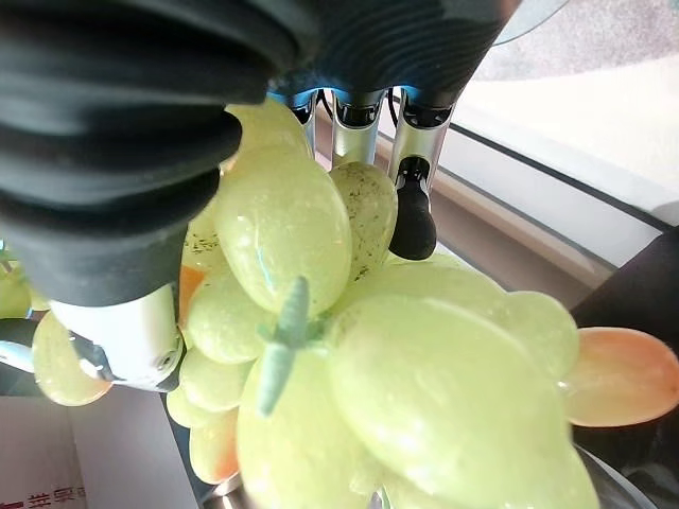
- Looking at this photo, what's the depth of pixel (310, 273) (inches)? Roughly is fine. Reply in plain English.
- The depth of pixel (310, 273) is 3 in.
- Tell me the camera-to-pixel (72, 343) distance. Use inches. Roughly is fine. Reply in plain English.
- The distance from the camera to pixel (72, 343) is 3 in.
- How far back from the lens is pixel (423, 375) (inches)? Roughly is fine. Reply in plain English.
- The camera sees pixel (423, 375) at a depth of 3 in.
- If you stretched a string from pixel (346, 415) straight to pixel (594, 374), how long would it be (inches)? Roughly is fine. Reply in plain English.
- The distance from pixel (346, 415) to pixel (594, 374) is 2 in.
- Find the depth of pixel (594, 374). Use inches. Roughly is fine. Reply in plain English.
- Pixel (594, 374) is at a depth of 3 in.
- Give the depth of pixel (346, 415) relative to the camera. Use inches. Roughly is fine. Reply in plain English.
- The estimated depth of pixel (346, 415) from the camera is 3 in.
